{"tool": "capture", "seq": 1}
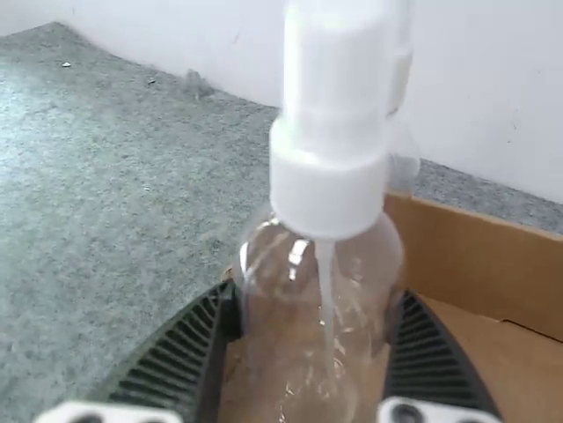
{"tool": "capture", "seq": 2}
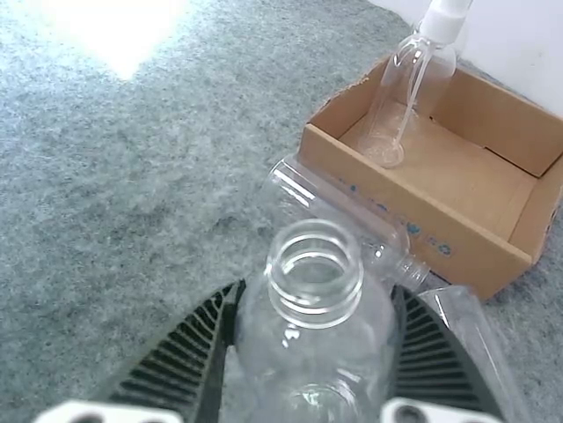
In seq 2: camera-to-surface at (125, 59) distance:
0.361 metres.
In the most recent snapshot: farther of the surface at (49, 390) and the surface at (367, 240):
The surface at (367, 240).
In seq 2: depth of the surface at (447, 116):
0.362 metres.
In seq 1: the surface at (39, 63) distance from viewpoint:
0.428 metres.
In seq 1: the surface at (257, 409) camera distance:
0.156 metres.
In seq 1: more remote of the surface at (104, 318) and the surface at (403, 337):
The surface at (104, 318).
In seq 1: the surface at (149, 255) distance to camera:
0.221 metres.
